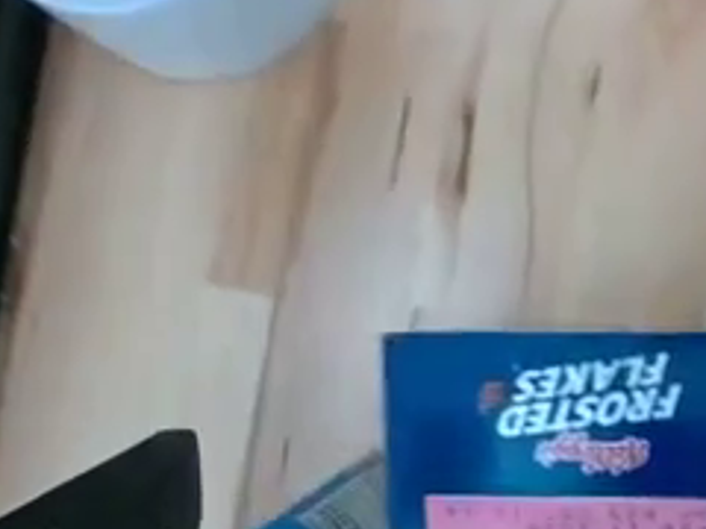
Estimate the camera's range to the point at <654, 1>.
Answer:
The camera is 28.9 centimetres from the point at <654, 1>.
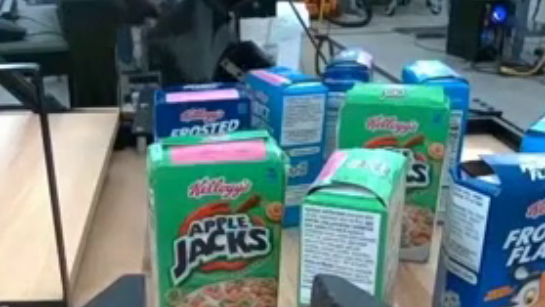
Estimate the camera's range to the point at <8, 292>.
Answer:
The camera is 34.7 centimetres from the point at <8, 292>.
